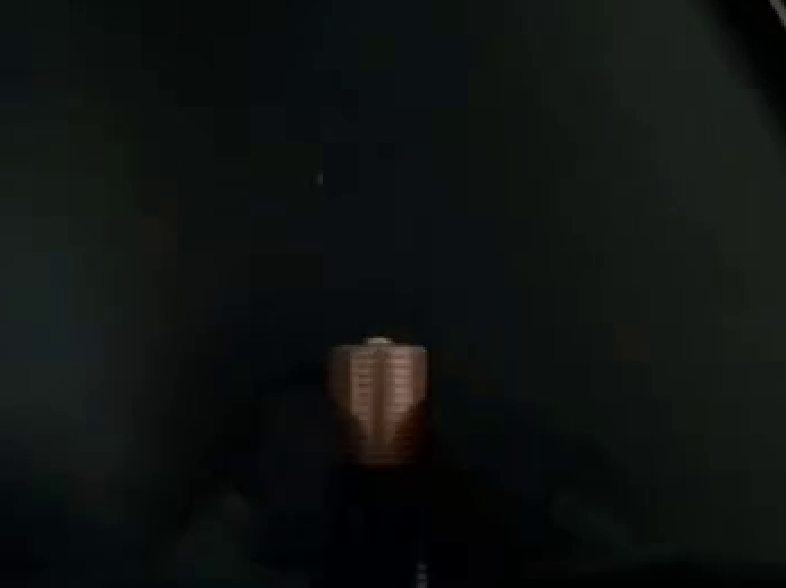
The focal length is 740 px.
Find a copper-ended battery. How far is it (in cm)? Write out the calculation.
Pixel: (375, 398)
Edge pixels: (379, 337), (379, 466)
Size in the image = 466 - 337 = 129 px
Actual size ≈ 1.8 cm
Distance = focal length × actual size / size in the image = 740 × 1.8 / 129 = 10.3 cm
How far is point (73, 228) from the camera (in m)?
0.11
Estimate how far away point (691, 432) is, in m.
0.11
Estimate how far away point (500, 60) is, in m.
0.12
